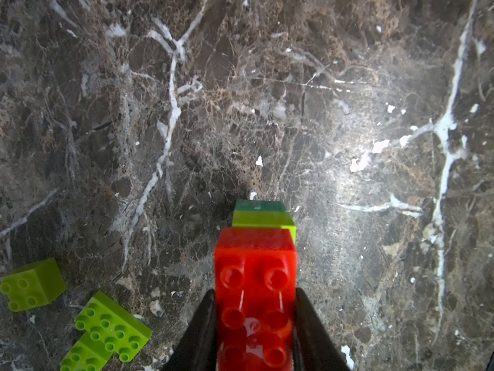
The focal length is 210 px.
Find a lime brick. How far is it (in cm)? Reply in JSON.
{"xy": [32, 284], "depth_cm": 17.5}
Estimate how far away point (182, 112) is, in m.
0.169
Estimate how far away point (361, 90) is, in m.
0.165
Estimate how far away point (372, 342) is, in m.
0.202
